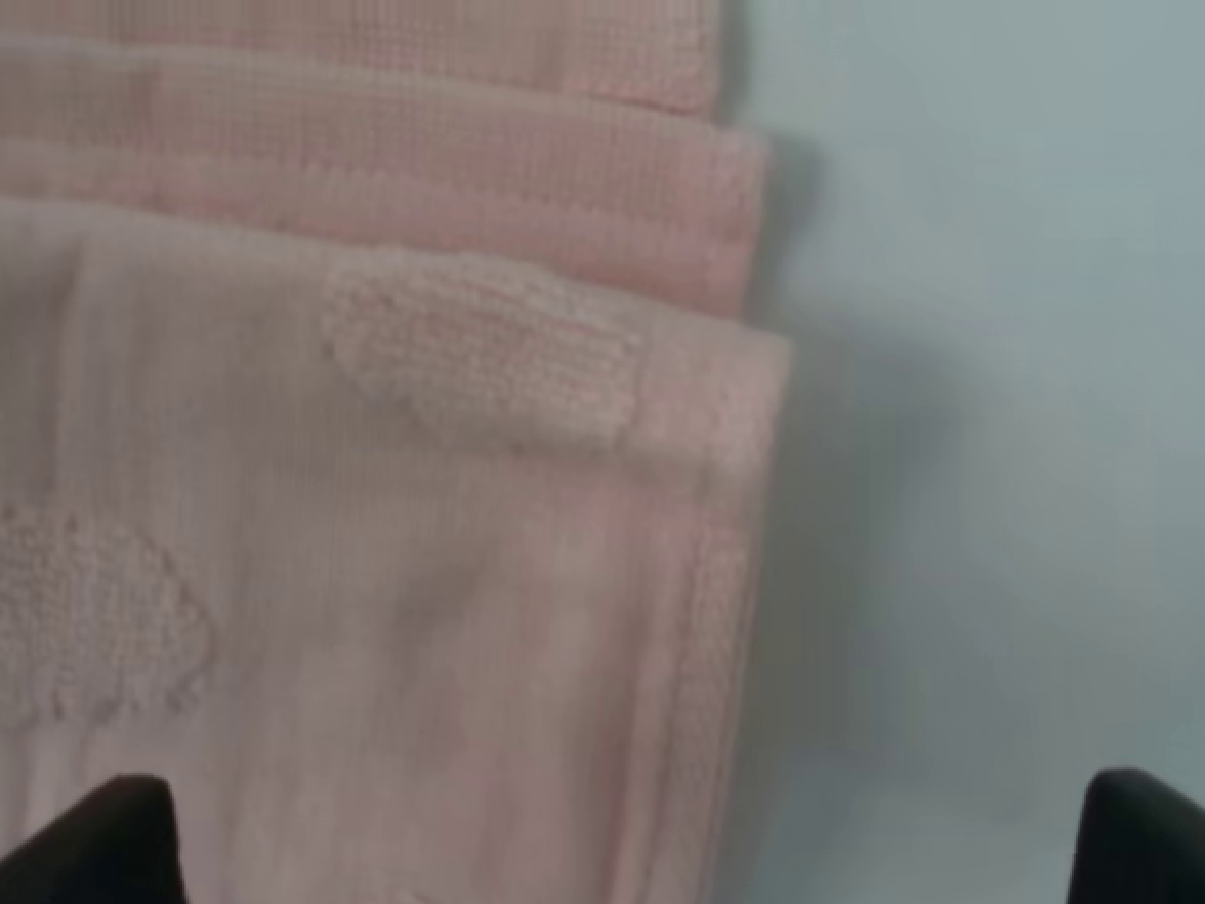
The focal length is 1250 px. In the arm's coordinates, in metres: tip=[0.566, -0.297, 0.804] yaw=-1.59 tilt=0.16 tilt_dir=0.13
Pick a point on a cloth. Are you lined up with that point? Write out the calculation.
Cloth: at (613, 195)
Going straight down, the gripper lands at: (598, 616)
Gap right in the image ≈ 0.001 m
Gap up in the image ≈ 0.057 m
Image right, in the arm's axes = (cos(yaw), sin(yaw)) = (cos(-1.59), sin(-1.59)) = (-0.019, -1.000)
Image up, in the arm's axes = (-sin(yaw), cos(yaw)) = (1.000, -0.019)
Move = gap right × image right + gap up × image up = 0.001 × (-0.019, -1.000) + 0.057 × (1.000, -0.019) = (0.057, -0.002) m
Goal = tip + move = (0.566, -0.297) + (0.057, -0.002) = (0.623, -0.299) m
Distance to move = √(0.057² + (-0.002)²) = 0.057 m
Lined up (within 0.02 m)? 0.057 ≥ 0.02, so no
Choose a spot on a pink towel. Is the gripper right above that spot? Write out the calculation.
Pink towel: at (363, 544)
Going straight down, the gripper lands at: (598, 616)
Gap right in the image ≈ -0.034 m
Gap up in the image ≈ 0.008 m
Image right, in the arm's axes = (cos(yaw), sin(yaw)) = (cos(-1.59), sin(-1.59)) = (-0.019, -1.000)
Image up, in the arm's axes = (-sin(yaw), cos(yaw)) = (1.000, -0.019)
Move = gap right × image right + gap up × image up = -0.034 × (-0.019, -1.000) + 0.008 × (1.000, -0.019) = (0.009, 0.034) m
Goal = tip + move = (0.566, -0.297) + (0.009, 0.034) = (0.575, -0.263) m
Distance to move = √(0.009² + 0.034²) = 0.035 m
Lined up (within 0.02 m)? 0.035 ≥ 0.02, so no
